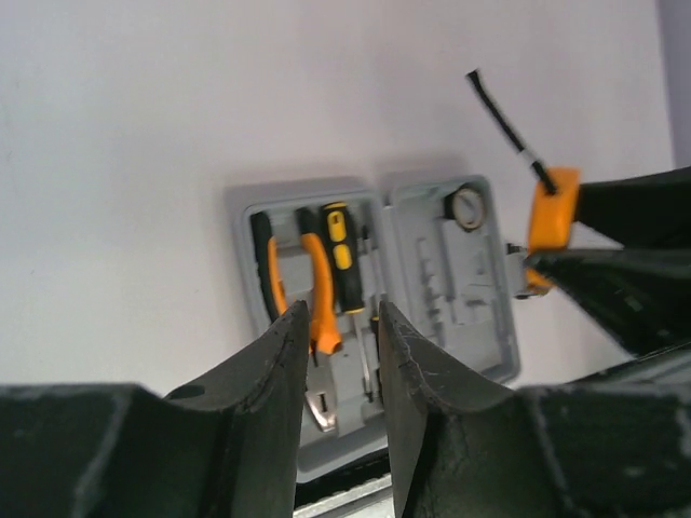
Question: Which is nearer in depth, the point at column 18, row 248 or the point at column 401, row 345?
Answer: point at column 401, row 345

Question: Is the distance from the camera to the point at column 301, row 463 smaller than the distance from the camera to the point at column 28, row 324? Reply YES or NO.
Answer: NO.

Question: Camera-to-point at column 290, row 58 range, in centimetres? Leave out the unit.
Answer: 33.3

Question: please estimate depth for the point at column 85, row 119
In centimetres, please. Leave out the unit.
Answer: 26.0

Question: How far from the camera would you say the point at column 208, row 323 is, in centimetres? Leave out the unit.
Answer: 28.9

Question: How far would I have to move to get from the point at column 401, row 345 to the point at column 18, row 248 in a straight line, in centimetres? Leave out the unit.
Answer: 24.7

